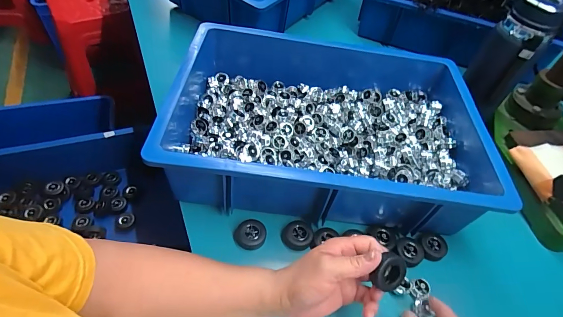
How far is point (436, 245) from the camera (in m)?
0.43
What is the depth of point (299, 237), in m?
0.42
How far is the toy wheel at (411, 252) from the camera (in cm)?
43.0
